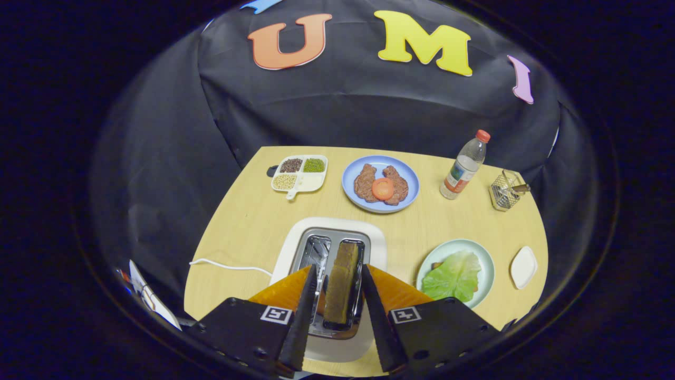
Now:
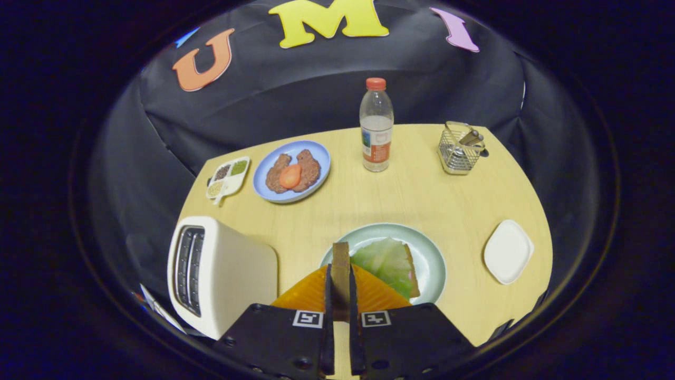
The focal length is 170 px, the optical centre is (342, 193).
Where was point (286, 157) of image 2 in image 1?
[372, 168]
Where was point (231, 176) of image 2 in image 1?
[305, 172]
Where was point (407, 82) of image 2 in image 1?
[471, 122]
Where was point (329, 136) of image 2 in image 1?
[408, 158]
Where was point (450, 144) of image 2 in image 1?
[500, 186]
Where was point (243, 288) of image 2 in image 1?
hidden
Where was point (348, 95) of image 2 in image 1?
[423, 123]
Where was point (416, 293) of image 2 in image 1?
[476, 289]
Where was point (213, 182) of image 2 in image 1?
[279, 174]
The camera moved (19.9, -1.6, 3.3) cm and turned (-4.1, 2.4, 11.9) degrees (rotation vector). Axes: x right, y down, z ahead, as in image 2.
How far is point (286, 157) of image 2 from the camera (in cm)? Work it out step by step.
In image 1: (372, 168)
Lens distortion: too large to triangulate
Depth ≈ 43.8 cm
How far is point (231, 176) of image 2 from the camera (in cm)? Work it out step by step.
In image 1: (305, 172)
Lens distortion: too large to triangulate
Depth ≈ 42.8 cm
